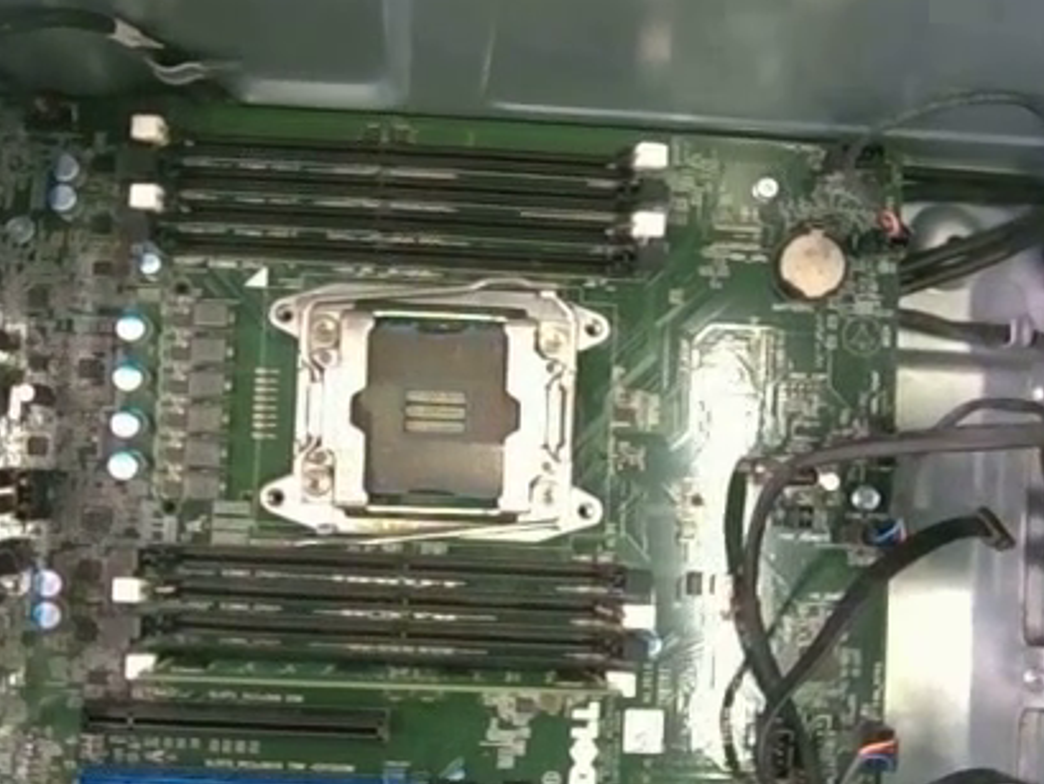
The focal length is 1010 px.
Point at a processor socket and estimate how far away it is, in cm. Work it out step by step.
Pixel: (435, 392)
Edge pixels: (297, 404), (573, 413)
Size in pixels = sqrt((573 - 297)**2 + (413 - 404)**2) = 276 px
True size ~ 8.4 cm
Distance from the camera = focal length * true size / size in pixels = 1010 * 8.4 / 276 = 30.7 cm
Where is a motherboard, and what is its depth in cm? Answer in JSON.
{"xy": [356, 417], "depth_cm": 30.7}
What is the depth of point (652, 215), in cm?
29.7
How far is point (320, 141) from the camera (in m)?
0.308
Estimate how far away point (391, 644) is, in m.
0.307
